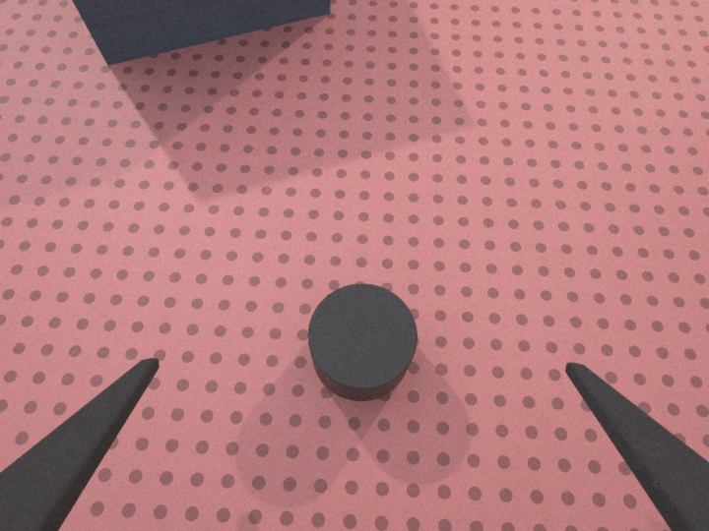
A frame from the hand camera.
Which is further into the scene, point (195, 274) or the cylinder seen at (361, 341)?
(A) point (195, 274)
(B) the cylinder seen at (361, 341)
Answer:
(A) point (195, 274)
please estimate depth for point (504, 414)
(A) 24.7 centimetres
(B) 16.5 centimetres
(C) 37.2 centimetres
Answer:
(B) 16.5 centimetres
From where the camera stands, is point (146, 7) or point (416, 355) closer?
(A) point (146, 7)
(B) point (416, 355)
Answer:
(B) point (416, 355)
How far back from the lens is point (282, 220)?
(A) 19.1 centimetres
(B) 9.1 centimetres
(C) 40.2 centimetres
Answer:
(A) 19.1 centimetres
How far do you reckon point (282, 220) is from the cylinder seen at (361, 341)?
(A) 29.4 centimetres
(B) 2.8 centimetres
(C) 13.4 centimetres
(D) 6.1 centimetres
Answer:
(D) 6.1 centimetres
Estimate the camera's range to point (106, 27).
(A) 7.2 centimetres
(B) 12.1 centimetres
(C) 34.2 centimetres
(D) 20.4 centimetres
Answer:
(D) 20.4 centimetres
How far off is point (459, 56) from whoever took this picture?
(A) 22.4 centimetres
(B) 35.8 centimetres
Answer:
(A) 22.4 centimetres
